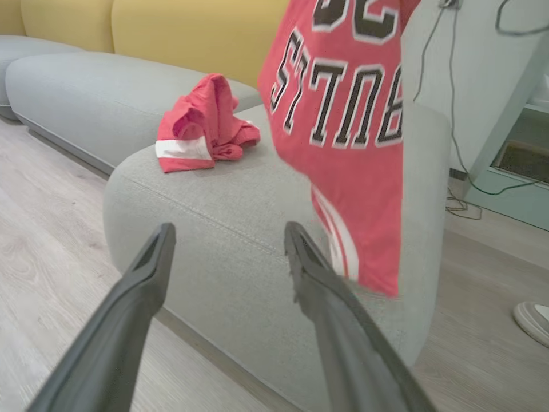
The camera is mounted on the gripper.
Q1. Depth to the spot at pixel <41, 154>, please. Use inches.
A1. approx. 43.5 in

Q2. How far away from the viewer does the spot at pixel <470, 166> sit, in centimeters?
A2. approx. 136.1 cm

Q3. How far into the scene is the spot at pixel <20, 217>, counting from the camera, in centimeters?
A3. approx. 77.3 cm

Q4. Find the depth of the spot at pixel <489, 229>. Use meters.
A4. approx. 1.165 m

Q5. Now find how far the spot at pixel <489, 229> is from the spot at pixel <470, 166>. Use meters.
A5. approx. 0.339 m

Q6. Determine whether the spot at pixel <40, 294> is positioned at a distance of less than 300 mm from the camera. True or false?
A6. false

